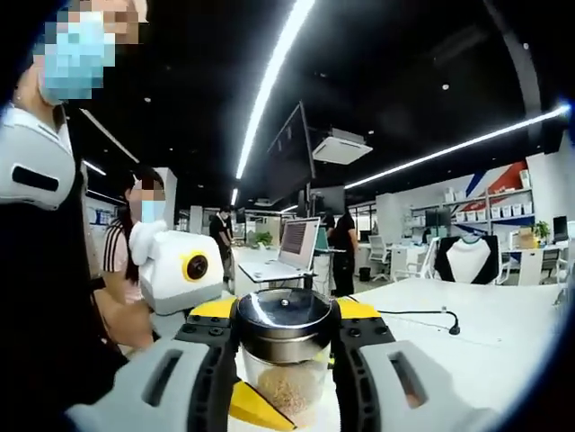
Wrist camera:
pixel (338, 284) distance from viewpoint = 2.19 meters.
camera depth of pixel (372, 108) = 2.33 meters.
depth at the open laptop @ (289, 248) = 1.00 meters.
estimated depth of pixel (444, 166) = 3.69 meters.
